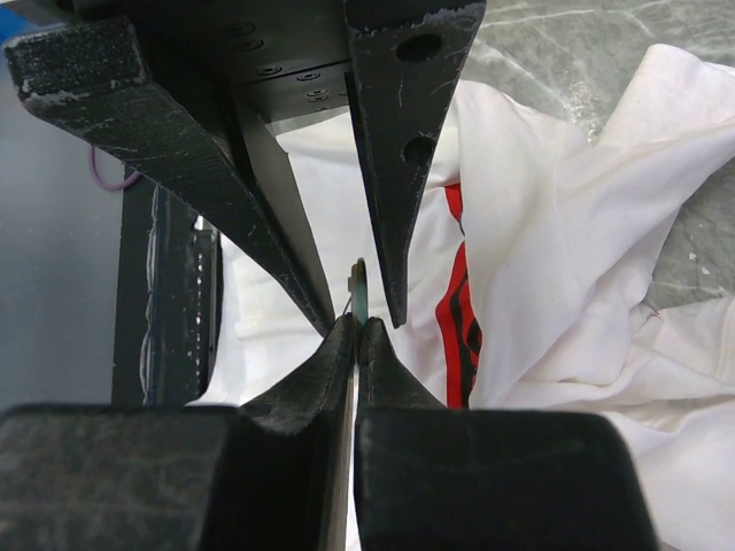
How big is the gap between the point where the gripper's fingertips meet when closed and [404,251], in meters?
0.032

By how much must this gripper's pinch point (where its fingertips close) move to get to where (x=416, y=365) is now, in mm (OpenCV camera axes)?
(33, 46, 167)

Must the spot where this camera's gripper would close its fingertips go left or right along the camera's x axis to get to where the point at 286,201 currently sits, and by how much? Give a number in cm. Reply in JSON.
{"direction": "left", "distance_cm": 2.1}

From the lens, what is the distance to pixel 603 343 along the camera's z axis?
0.740ft

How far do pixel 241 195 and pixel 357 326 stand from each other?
0.169ft

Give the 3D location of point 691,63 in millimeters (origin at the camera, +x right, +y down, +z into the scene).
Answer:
(195, -129, 276)

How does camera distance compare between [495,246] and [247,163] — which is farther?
[495,246]

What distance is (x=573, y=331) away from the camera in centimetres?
22.7

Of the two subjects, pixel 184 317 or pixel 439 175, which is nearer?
pixel 439 175

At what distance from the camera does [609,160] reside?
0.816ft

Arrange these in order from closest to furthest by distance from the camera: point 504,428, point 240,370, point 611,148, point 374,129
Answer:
point 504,428, point 374,129, point 611,148, point 240,370

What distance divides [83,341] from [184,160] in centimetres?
50.1

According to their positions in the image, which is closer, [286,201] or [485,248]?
[286,201]

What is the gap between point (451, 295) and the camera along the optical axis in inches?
11.83

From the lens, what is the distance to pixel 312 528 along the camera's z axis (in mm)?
66

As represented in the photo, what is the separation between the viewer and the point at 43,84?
2.66 inches

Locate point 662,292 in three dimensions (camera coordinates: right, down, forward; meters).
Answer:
(0.174, 0.012, 0.273)

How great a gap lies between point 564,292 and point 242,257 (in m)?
0.292

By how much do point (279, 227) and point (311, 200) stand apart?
28.0 cm

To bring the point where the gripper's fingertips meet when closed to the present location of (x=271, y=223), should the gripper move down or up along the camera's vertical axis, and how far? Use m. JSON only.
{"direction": "up", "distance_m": 0.031}

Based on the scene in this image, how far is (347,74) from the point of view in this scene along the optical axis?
12.0 cm

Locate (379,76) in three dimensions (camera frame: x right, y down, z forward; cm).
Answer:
(0.1, -3.5, 8.0)

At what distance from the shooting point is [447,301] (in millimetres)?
301

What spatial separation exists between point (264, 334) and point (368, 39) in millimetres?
340

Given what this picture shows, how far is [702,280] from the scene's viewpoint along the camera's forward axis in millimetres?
265

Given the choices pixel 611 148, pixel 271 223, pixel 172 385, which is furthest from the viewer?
pixel 172 385

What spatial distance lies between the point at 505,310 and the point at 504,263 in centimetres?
2.4
